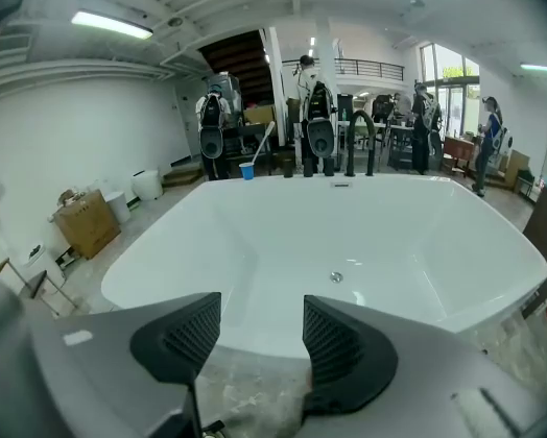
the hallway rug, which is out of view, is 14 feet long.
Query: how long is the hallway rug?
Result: the hallway rug is 14 feet long.
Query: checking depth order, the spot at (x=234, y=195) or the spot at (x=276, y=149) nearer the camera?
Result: The spot at (x=234, y=195).
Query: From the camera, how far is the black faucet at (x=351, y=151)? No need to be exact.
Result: 0.6 m.
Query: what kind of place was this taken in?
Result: it's a big indoor space with white walls, exposed pipes on the ceiling and an upper level with a railing.
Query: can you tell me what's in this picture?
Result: a gripper with black ridged fingers is in front of a big white bathtub, with several people wearing backpack-like gear in the room behind it.
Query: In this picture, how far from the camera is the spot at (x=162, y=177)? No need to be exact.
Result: 2.9 m.
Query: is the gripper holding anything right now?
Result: no, its fingers are open with nothing between them.
